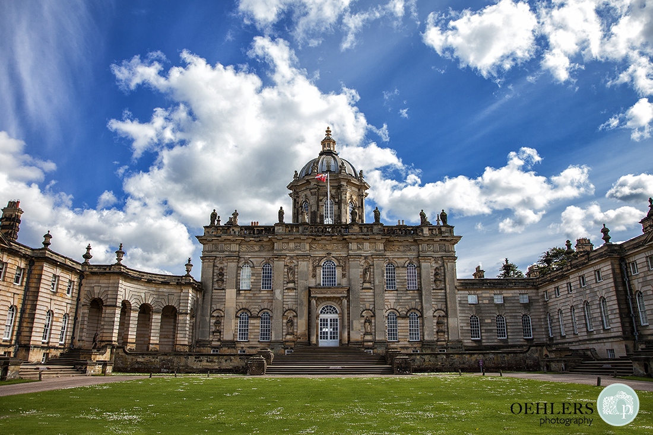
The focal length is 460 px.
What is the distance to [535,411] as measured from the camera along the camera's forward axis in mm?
12914

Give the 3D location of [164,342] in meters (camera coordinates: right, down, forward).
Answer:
(-14.05, 10.88, 40.34)

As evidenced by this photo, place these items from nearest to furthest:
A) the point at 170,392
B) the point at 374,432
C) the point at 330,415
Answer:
the point at 374,432
the point at 330,415
the point at 170,392

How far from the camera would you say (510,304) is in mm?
43781

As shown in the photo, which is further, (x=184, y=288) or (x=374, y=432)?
(x=184, y=288)

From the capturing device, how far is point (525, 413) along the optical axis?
1241 centimetres

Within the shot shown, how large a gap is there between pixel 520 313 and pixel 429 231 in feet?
38.1

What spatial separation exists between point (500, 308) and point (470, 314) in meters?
2.98

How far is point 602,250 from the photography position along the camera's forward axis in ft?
109

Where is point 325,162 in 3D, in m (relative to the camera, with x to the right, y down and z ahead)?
(-0.10, -6.03, 50.72)

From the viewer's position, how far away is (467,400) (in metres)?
15.0

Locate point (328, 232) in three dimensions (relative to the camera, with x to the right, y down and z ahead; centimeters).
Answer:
(19, 136, 4262)

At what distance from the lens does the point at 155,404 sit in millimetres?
14406

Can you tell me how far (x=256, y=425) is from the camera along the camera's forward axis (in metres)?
10.9

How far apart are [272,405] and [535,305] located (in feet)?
119

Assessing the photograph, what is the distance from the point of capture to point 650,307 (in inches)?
1160

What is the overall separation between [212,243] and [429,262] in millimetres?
19886

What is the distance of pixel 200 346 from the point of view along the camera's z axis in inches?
1565

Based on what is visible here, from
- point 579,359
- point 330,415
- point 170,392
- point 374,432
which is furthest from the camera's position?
point 579,359

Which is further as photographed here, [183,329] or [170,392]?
[183,329]

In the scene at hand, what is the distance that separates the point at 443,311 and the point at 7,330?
32.5 m

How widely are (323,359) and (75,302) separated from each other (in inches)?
745

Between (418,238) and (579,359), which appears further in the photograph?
(418,238)
